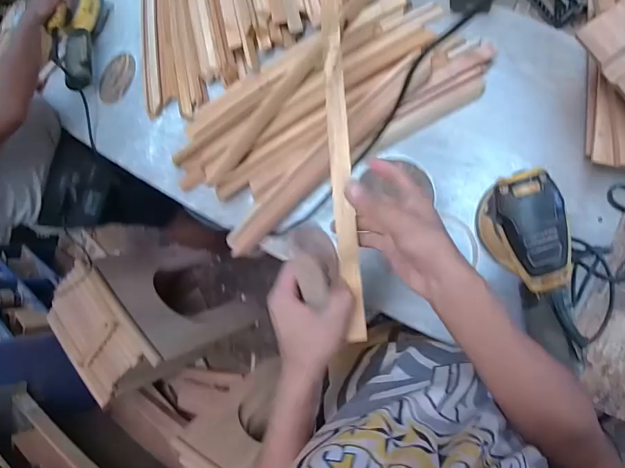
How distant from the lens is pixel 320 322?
395mm

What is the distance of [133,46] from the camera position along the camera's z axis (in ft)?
2.48

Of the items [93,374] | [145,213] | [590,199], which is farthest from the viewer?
[93,374]

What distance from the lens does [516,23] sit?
515mm

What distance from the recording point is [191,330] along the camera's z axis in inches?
46.85

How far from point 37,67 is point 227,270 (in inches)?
43.69

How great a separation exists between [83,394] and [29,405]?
20.6 centimetres

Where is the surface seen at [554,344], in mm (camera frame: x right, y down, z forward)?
(286, 137, 441)

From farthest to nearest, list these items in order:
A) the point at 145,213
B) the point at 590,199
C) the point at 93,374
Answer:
the point at 93,374 > the point at 145,213 > the point at 590,199

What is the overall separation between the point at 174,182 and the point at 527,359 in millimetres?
598

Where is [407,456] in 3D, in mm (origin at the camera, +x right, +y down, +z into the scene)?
(68, 176, 297)

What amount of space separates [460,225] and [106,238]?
1.82 meters

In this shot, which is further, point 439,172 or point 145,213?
point 145,213

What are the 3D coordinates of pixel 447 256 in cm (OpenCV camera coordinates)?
(11.2, 2.0, 34.6)

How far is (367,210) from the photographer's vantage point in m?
0.35

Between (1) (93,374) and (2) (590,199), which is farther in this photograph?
(1) (93,374)

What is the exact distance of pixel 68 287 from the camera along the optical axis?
1.15m

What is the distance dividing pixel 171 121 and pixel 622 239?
2.433ft

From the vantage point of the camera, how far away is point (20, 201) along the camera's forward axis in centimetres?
72.3

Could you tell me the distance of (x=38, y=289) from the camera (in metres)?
1.45

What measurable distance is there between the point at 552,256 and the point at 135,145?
27.91 inches

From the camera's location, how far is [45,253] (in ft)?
6.06

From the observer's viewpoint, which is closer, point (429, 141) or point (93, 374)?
point (429, 141)
